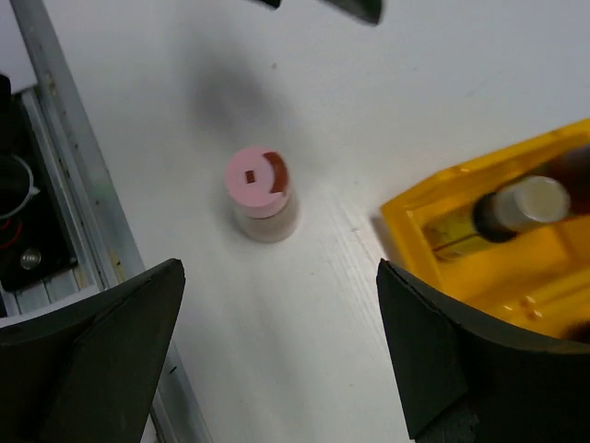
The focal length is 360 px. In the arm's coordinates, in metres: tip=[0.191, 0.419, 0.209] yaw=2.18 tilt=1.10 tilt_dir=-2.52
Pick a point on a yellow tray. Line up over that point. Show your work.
Yellow tray: at (549, 290)
Spot straight below the gripper: (292, 289)
Gap right in the image ~ 0.192 m
Gap up in the image ~ -0.002 m
Image right, in the arm's axes = (cos(yaw), sin(yaw)) = (cos(2.18), sin(2.18)) = (-0.572, 0.820)
Image up, in the arm's axes = (-sin(yaw), cos(yaw)) = (-0.820, -0.572)
Move = gap right * image right + gap up * image up = 0.192 * (-0.572, 0.820) + (-0.002) * (-0.820, -0.572) = (-0.108, 0.159) m
Goal = tip + move = (0.191, 0.419) + (-0.108, 0.159) = (0.083, 0.578) m
Distance to move = sqrt((-0.108)**2 + 0.159**2) = 0.192 m
Lined up to begin with (within 0.02 m)? 0.192 >= 0.02, so no
